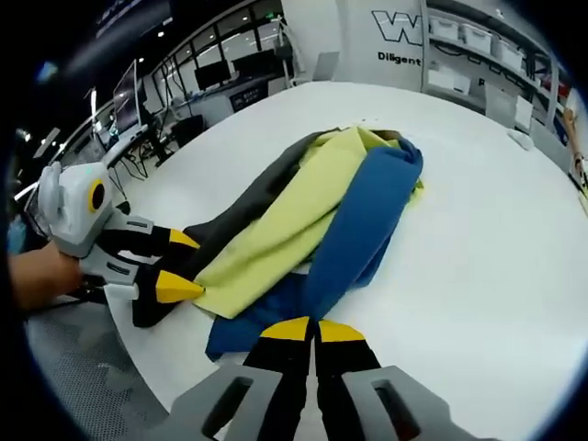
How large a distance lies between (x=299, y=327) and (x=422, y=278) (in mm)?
125

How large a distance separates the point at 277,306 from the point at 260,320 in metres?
0.019

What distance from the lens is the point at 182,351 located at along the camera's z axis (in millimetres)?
135

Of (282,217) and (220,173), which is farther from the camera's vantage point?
(220,173)

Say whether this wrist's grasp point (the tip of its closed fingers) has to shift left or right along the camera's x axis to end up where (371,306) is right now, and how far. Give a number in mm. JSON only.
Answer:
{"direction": "right", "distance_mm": 44}

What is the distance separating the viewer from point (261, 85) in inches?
69.47

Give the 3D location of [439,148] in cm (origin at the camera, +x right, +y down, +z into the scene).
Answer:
(26.0, -15.7, 28.6)

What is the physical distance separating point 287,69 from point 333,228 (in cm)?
261.7

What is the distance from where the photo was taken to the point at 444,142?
0.299 meters

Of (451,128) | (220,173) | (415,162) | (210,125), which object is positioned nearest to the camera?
(415,162)

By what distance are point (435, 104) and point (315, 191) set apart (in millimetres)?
727

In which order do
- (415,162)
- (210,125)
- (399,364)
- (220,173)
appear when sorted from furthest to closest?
(210,125)
(220,173)
(415,162)
(399,364)

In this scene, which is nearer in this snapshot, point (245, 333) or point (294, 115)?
point (245, 333)

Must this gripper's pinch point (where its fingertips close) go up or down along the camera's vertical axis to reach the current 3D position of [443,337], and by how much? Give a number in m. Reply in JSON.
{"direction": "down", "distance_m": 0.036}

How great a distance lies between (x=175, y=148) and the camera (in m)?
2.514

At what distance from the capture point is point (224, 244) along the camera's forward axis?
18.0 centimetres

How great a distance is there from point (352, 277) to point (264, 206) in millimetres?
113

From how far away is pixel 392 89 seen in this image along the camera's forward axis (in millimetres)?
630

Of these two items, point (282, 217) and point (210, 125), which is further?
point (210, 125)

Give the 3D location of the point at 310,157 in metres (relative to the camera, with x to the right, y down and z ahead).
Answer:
(0.008, -0.099, 0.255)

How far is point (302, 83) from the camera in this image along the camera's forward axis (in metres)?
1.894

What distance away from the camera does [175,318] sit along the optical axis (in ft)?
0.521

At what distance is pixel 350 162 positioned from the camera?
234 millimetres

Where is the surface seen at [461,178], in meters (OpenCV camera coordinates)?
(0.248, -0.081, 0.227)

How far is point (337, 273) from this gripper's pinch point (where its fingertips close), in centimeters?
2.8

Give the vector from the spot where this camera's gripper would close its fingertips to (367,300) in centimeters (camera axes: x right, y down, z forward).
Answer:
(4.2, 0.5, 2.3)

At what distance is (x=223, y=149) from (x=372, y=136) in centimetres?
31.2
